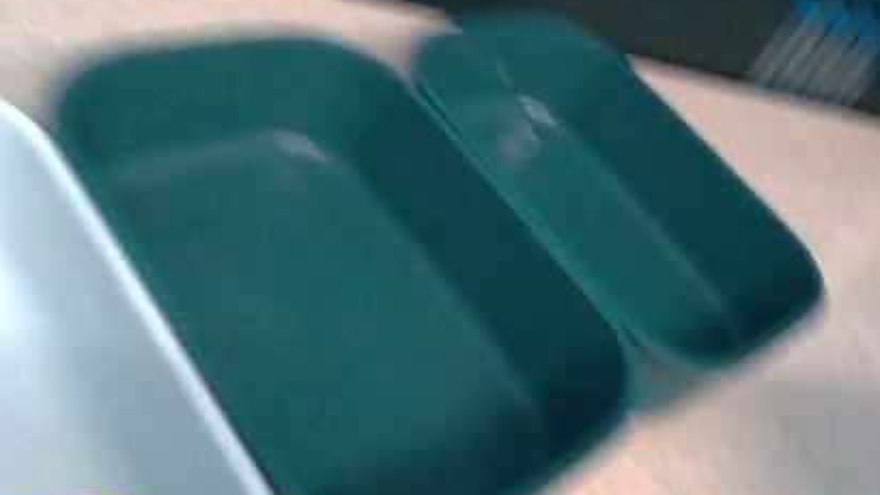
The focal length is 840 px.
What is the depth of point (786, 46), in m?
0.724
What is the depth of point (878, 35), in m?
0.747
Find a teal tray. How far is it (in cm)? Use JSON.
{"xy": [637, 205], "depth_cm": 52.9}
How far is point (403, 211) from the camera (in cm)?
42.3
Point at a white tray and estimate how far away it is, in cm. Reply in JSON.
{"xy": [29, 382], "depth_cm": 29.6}
